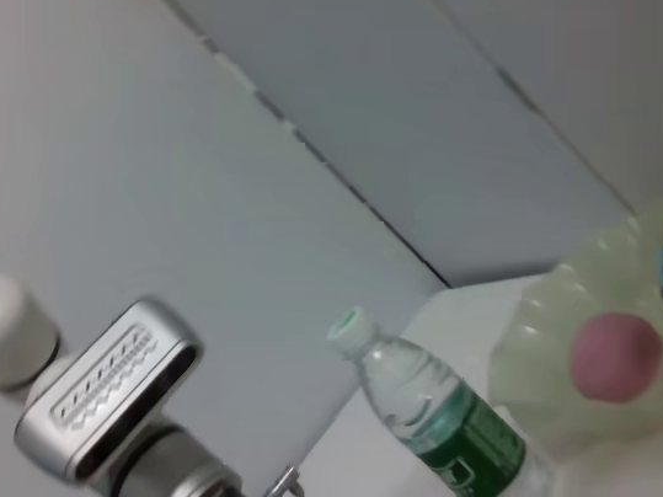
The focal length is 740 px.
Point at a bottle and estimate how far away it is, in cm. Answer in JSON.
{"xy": [440, 425], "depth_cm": 48.6}
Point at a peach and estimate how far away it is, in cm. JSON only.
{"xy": [615, 356], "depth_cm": 48.9}
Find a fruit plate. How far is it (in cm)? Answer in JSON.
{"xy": [551, 326], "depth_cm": 59.4}
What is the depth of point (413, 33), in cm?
64.3
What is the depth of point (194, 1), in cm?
88.9
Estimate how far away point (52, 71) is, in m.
0.89
